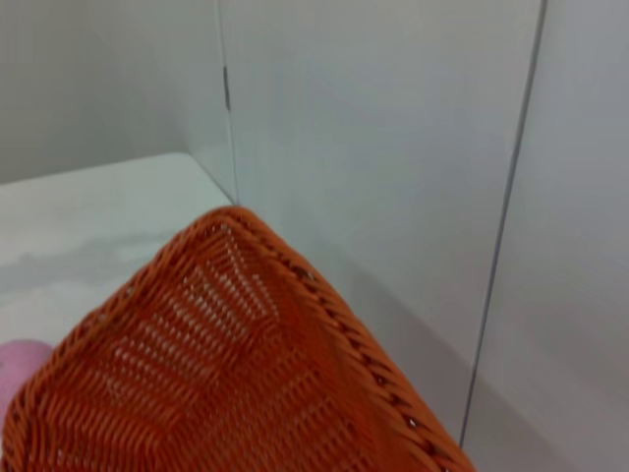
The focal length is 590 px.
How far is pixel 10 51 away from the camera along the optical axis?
869mm

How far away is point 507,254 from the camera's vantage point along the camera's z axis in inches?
11.17

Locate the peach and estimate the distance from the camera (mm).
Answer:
(13, 366), 450 mm

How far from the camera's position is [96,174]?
2.496ft

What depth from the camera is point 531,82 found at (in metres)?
0.245

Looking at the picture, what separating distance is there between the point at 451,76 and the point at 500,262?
93 millimetres

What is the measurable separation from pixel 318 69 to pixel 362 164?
0.077 m

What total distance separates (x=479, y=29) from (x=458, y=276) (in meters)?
0.128

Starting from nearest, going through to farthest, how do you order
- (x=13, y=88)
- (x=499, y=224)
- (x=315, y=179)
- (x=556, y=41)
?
(x=556, y=41)
(x=499, y=224)
(x=315, y=179)
(x=13, y=88)

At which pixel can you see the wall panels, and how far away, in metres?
[373, 167], 0.375 metres

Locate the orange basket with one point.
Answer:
(226, 384)

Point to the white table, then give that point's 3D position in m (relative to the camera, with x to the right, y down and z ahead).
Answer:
[88, 226], at (-0.252, -0.012, 0.652)

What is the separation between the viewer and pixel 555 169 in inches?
9.63

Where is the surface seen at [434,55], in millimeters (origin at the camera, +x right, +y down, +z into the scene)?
(56, -90, 295)

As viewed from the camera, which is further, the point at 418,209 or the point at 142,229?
the point at 142,229

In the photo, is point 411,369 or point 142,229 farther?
point 142,229

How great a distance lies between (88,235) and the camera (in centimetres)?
63.6

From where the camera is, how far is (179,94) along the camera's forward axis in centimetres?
76.7

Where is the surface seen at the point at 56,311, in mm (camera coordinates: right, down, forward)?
(-233, 65, 528)

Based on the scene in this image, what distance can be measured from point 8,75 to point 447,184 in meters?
0.804

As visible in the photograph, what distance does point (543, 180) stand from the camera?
0.826ft
